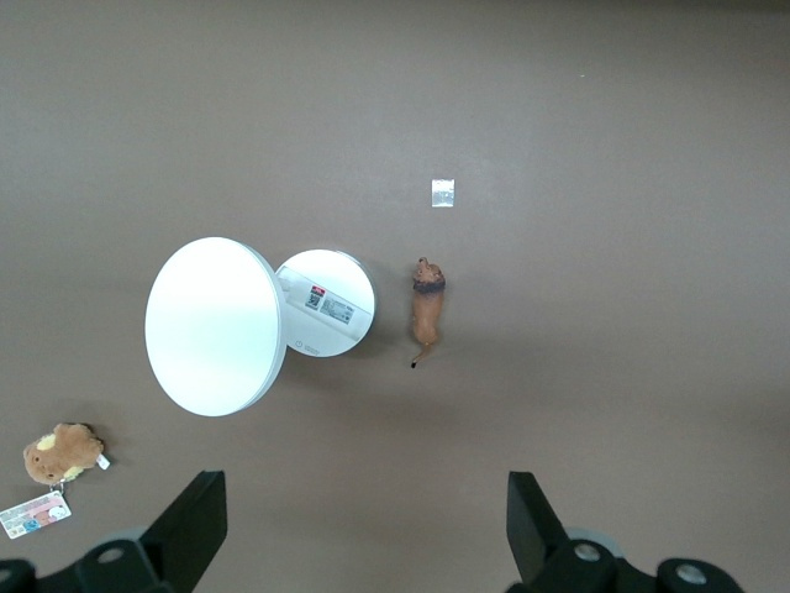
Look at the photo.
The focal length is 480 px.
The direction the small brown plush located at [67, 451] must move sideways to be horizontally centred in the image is right.
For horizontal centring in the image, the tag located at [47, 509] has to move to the right.
